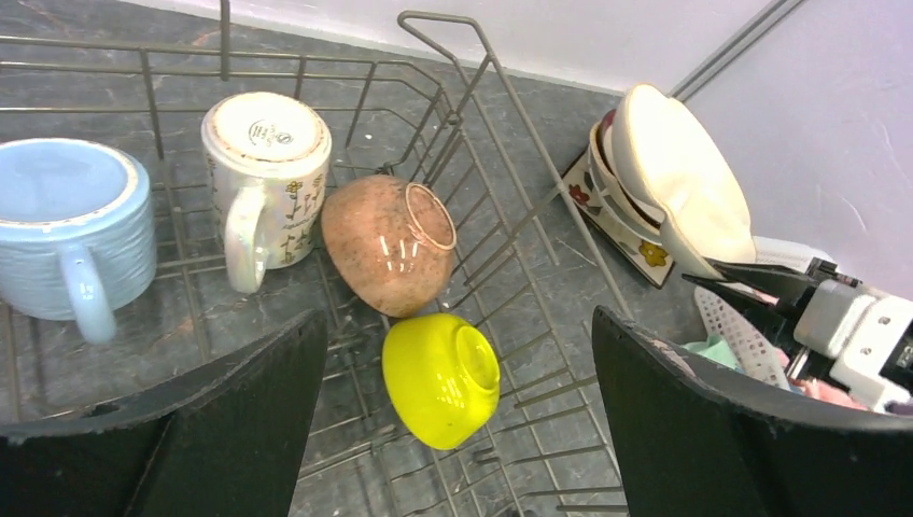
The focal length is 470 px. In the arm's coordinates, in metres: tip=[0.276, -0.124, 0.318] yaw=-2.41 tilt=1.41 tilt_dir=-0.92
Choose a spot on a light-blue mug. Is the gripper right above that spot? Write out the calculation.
Light-blue mug: pixel (78, 223)
Going straight down, the gripper lands at: (306, 445)
Offset right in the image: about -0.165 m
Offset up in the image: about 0.094 m
Image right, in the arm's axes = (cos(yaw), sin(yaw)) = (cos(-2.41), sin(-2.41)) = (-0.744, -0.668)
Image up, in the arm's axes = (-sin(yaw), cos(yaw)) = (0.668, -0.744)
Move = offset right * image right + offset up * image up = -0.165 * (-0.744, -0.668) + 0.094 * (0.668, -0.744) = (0.186, 0.040) m
New position = tip + move = (0.276, -0.124) + (0.186, 0.040) = (0.462, -0.084) m
Distance to move = sqrt(0.186^2 + 0.040^2) = 0.190 m
Lined up (within 0.02 m)? 0.190 >= 0.02, so no
